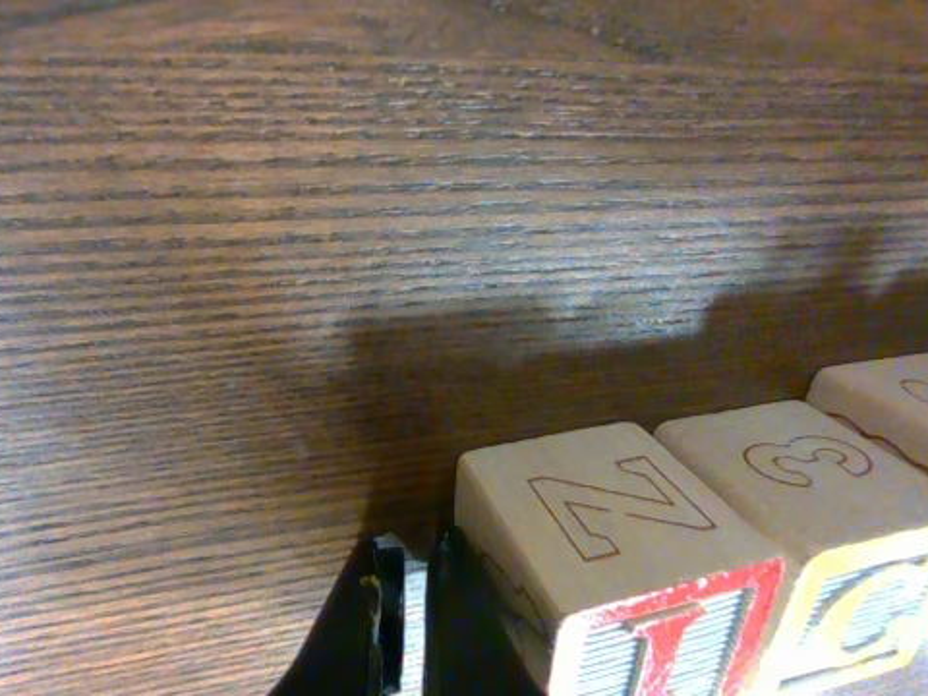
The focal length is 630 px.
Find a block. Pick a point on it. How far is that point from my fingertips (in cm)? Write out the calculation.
Where the fingertips would meet: pixel (384, 571), depth ≈ 9.5 cm
Block: pixel (635, 571), depth ≈ 7.3 cm
Ahead = object depth − fingertip depth = 7.3 − 9.5 = -2.2 cm
Right of the fingertips ≈ 3.0 cm
Down from the fingertips ≈ -0.8 cm
Total distance = √(ahead² + right² + down²) = √((-2.2)² + 3.0² + (-0.8)²) = 3.8 cm
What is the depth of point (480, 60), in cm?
6.9
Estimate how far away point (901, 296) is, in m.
0.102
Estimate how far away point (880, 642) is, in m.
0.090
